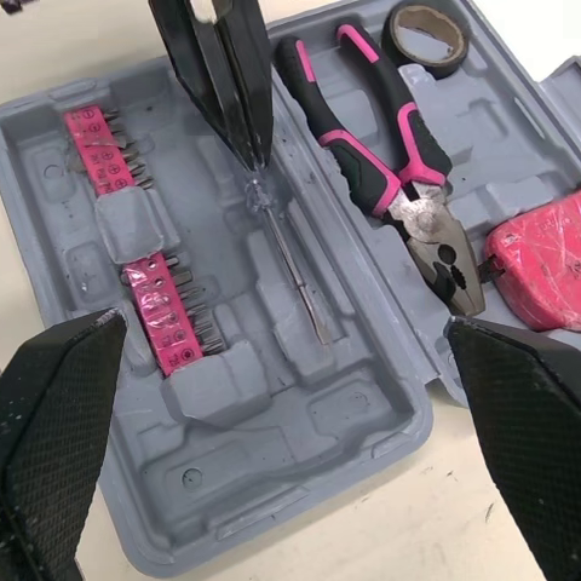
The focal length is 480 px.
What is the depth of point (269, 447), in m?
0.178
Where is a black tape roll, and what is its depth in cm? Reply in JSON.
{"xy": [435, 21], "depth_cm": 24.8}
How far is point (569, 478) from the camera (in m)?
0.065
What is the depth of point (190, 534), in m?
0.163
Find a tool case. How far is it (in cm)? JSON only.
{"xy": [233, 444], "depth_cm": 17.7}
